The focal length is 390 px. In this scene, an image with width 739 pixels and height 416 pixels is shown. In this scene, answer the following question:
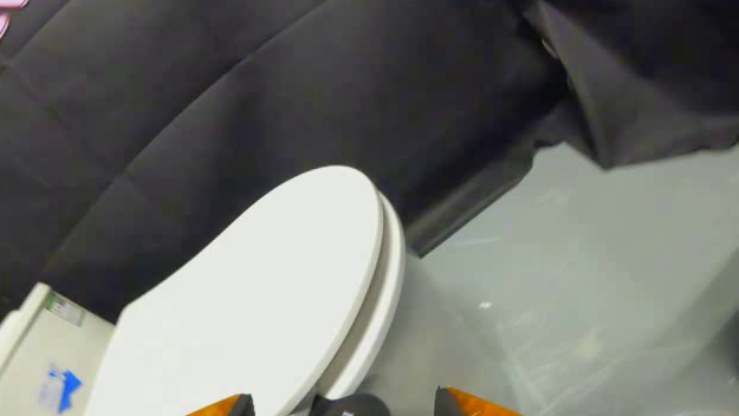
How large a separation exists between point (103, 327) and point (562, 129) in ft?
3.231

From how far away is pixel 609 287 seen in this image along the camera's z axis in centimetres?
47.7

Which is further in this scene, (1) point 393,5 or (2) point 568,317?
(1) point 393,5

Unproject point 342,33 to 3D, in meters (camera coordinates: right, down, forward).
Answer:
(-0.042, -0.358, 0.625)

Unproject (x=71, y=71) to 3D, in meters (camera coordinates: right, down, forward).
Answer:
(-0.519, -0.298, 0.498)

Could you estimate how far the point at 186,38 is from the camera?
1.804ft

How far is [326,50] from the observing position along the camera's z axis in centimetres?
63.1

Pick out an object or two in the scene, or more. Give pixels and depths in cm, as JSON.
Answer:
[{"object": "white cistern", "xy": [31, 384], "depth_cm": 24.7}, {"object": "pale grey floor", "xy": [616, 272], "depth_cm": 48.9}]

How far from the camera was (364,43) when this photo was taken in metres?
0.644

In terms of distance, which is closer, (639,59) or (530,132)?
(639,59)

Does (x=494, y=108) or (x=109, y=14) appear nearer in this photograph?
(x=109, y=14)

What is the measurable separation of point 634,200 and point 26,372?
3.018 ft

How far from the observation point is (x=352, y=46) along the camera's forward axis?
0.641 metres

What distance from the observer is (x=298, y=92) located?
0.647 meters

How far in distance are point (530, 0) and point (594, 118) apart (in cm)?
30.1

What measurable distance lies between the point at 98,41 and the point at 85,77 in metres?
0.077

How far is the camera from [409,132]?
73.7cm

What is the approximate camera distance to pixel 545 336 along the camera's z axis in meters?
0.480
